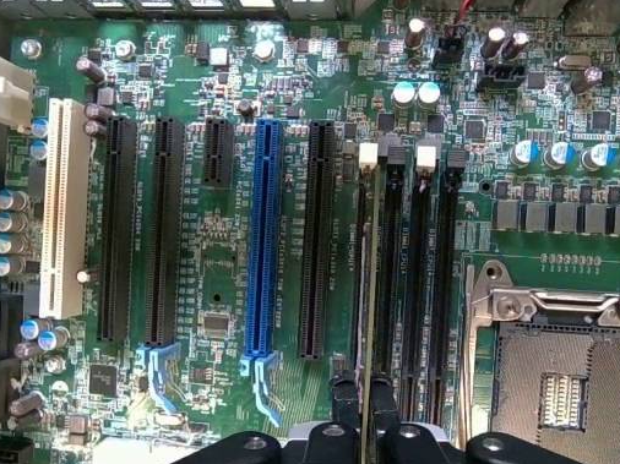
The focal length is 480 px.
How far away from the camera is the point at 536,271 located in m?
0.178

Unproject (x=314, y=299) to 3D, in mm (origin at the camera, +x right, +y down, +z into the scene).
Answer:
(2, 26, 182)

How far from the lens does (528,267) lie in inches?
7.04

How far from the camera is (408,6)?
0.189 meters

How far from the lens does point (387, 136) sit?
18.3 centimetres

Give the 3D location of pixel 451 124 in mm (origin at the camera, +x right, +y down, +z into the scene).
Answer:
(54, -41, 186)

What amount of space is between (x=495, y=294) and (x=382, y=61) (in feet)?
0.325

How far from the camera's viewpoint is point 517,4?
0.181m

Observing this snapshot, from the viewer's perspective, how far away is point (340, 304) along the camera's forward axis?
0.187 meters

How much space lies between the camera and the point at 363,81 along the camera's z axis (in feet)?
0.627

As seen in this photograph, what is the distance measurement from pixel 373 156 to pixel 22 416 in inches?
6.87

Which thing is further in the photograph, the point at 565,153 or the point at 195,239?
the point at 195,239

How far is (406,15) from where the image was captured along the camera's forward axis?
0.190 m

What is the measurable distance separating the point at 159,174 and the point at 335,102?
0.074m

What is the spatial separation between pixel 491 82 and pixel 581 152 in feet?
0.140

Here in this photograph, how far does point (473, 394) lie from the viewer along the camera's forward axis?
0.178 meters

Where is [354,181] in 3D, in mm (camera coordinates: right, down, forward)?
(17, -19, 189)

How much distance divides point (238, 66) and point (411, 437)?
154 millimetres

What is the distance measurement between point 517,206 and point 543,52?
0.198ft
